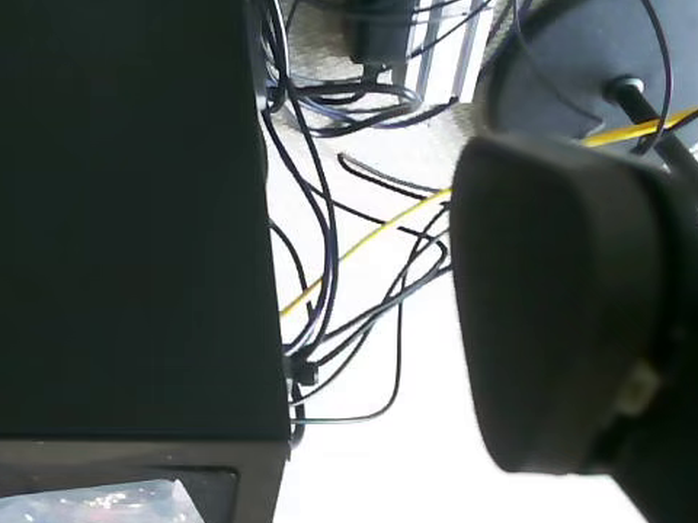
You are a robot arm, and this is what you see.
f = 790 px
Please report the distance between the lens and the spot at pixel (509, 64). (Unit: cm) approx. 50.9 centimetres
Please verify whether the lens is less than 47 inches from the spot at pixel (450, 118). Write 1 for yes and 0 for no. 1
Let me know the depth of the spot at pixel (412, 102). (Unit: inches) approx. 20.2 inches
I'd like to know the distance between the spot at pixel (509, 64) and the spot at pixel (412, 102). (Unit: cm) approx. 6.2 centimetres
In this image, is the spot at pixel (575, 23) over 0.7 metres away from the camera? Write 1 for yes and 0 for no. 0
